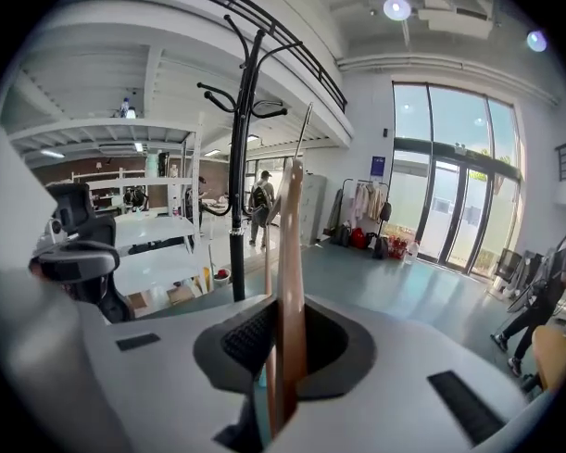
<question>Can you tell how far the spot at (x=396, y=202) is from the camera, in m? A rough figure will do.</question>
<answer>Around 2.7 m</answer>
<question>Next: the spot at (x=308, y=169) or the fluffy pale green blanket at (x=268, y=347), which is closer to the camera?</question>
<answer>Fluffy pale green blanket not found</answer>
